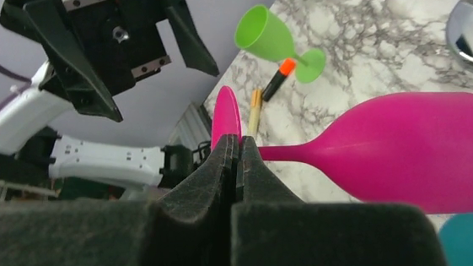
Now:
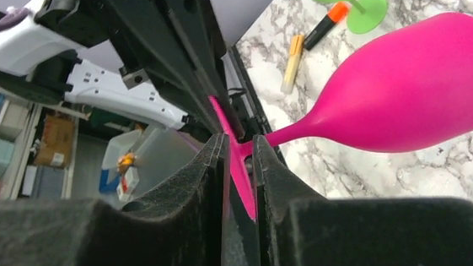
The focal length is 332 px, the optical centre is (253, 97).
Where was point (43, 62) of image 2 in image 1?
[31, 138]
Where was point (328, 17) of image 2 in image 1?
[280, 71]
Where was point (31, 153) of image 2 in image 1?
out of view
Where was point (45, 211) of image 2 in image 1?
on the gripper
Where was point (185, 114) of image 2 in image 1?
[161, 166]
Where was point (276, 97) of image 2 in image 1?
hidden
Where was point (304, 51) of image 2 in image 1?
[263, 103]
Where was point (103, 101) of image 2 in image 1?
[84, 169]
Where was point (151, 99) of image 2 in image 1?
[128, 158]
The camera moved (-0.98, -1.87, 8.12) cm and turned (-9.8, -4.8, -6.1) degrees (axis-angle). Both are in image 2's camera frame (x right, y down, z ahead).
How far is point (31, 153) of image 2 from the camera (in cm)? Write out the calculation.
Same point in image 1: out of view, so can't triangulate
Depth by eye ≈ 225.6 cm
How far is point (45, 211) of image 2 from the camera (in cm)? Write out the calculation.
Same point in image 1: it moves with the camera, so can't triangulate
Depth by eye ≈ 3.2 cm
